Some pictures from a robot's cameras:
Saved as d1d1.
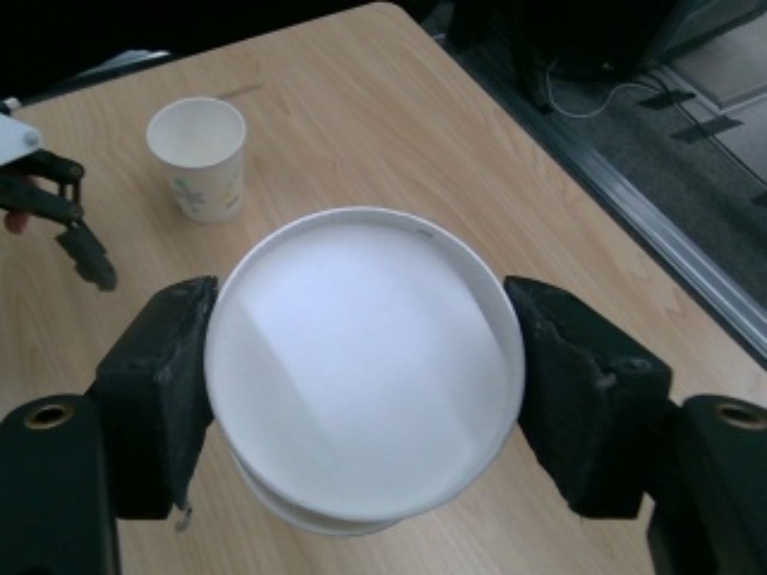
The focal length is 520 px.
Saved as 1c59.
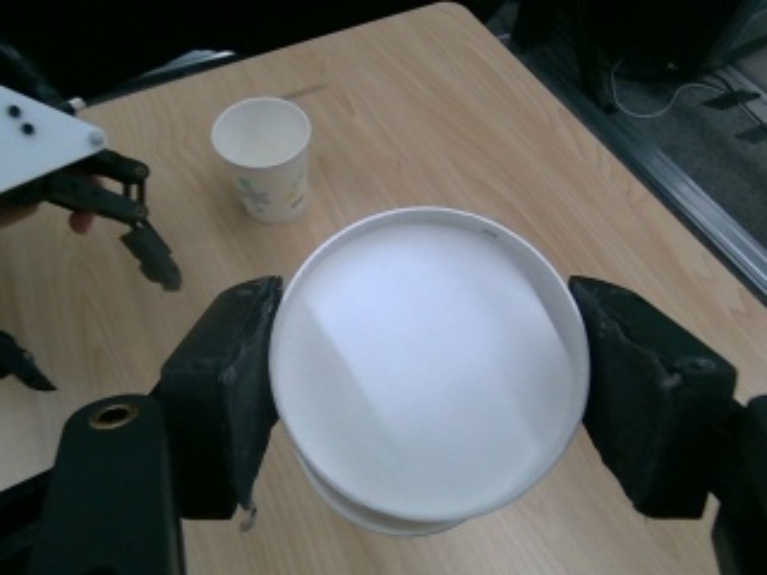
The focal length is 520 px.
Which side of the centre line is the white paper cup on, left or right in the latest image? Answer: left
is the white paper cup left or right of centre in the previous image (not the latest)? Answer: left
